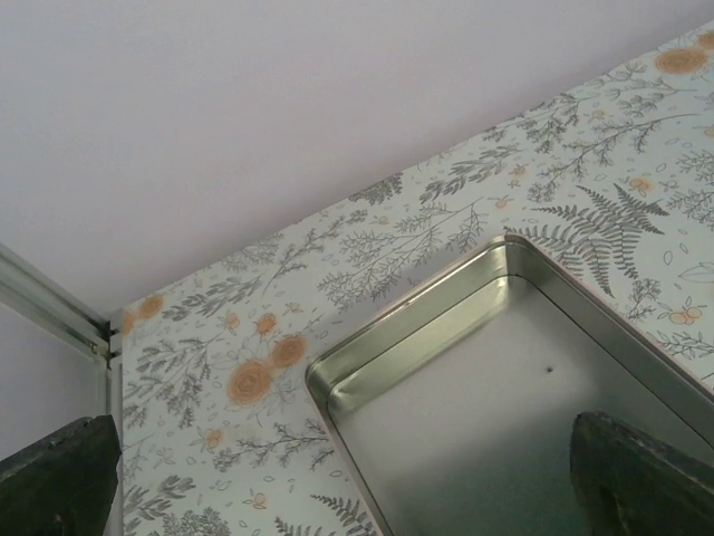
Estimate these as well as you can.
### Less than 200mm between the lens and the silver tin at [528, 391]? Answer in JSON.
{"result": false}

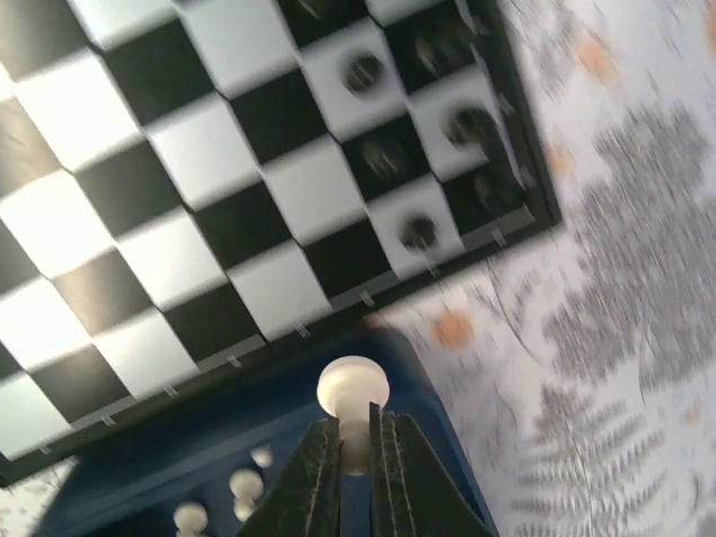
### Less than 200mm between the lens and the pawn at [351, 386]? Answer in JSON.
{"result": true}

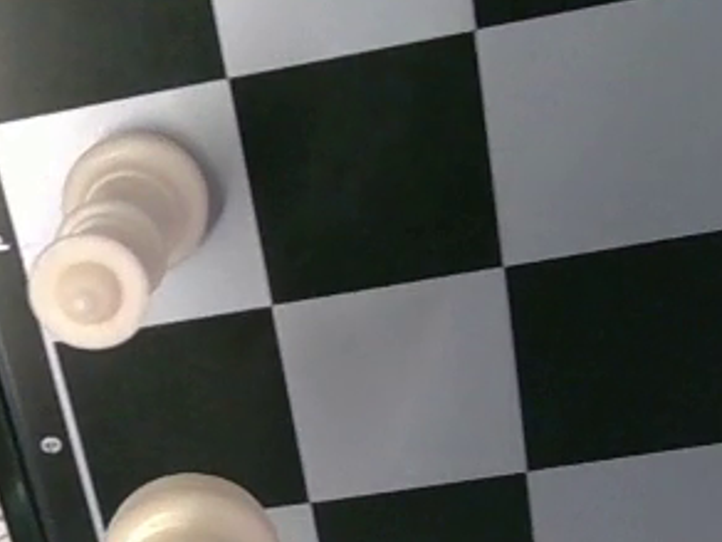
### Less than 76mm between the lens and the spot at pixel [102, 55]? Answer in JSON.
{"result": false}

